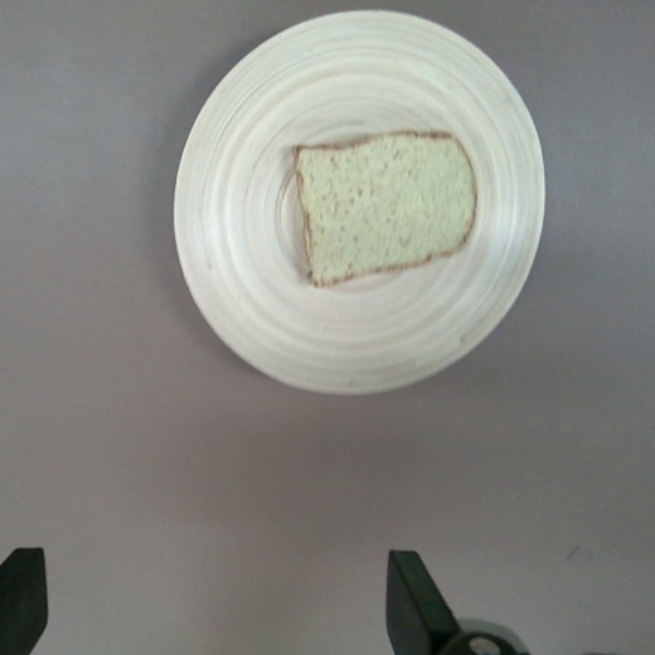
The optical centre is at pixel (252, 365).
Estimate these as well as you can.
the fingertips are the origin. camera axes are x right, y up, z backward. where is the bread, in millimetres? (124, 196, -317)
